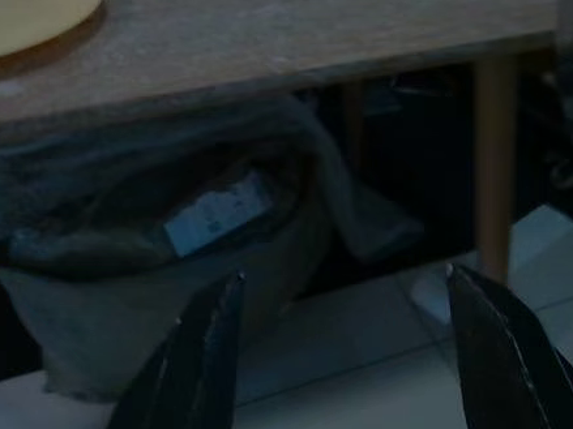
How far is the bag at pixel (144, 235) from me, looking through this camera? (in cm)
=> Approximately 63.7 cm.
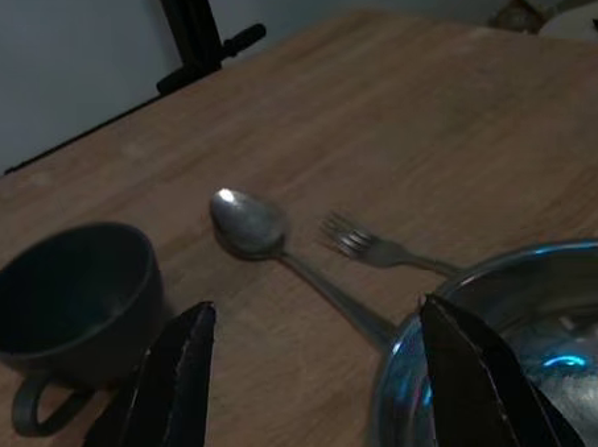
How far is pixel (197, 57) from me, looking through this camera? (in cm)
=> Approximately 93.3 cm.
